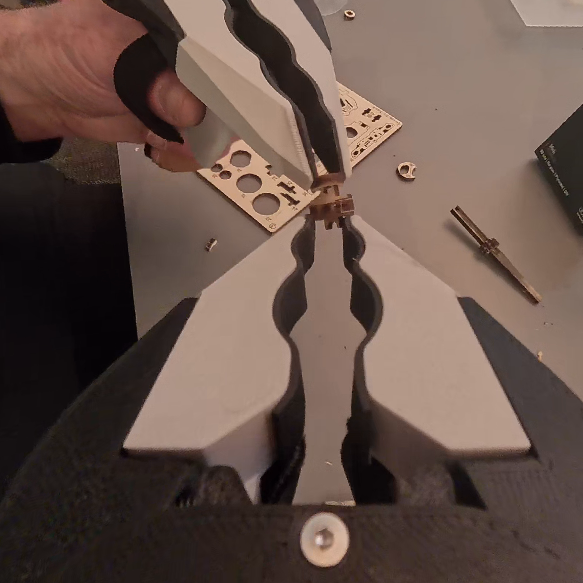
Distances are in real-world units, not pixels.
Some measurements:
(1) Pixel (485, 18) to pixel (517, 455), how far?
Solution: 0.537 metres
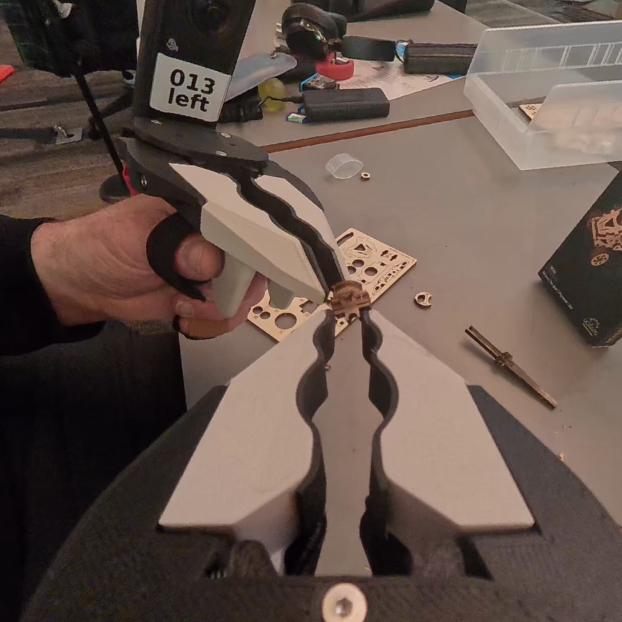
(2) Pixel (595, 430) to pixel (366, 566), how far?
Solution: 0.195 metres
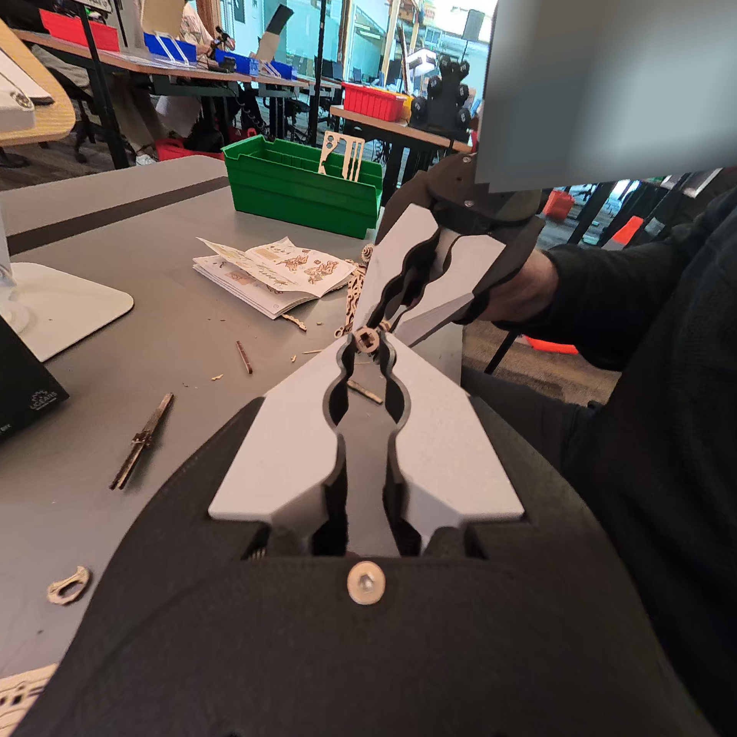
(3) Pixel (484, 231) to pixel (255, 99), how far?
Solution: 4.164 metres
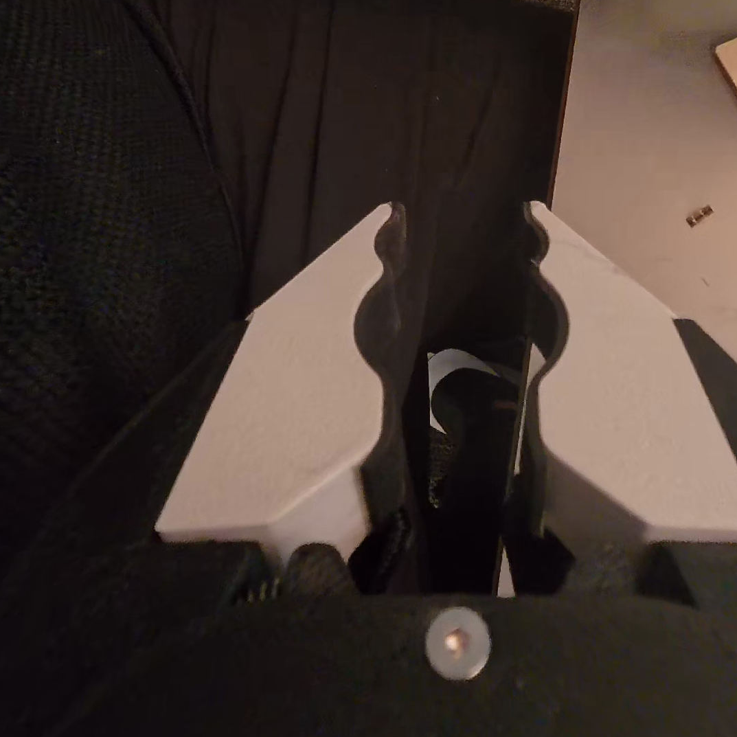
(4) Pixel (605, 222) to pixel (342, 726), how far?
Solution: 0.189 metres
